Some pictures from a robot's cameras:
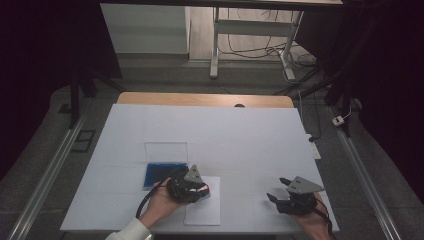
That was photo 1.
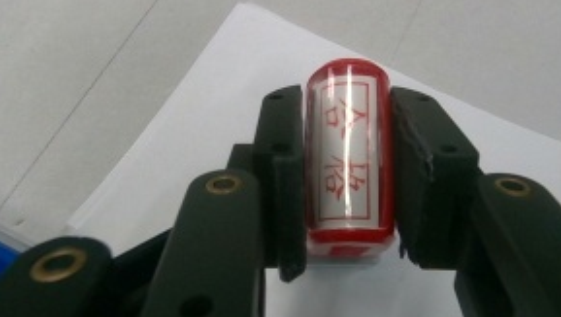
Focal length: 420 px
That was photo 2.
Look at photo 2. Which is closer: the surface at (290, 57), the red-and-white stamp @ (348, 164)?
the red-and-white stamp @ (348, 164)
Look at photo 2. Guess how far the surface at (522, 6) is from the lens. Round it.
approximately 16 cm
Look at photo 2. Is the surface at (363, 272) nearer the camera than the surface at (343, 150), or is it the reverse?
the surface at (343, 150)
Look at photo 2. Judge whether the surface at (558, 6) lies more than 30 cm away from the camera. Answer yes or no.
no
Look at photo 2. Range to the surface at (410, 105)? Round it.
approximately 10 cm
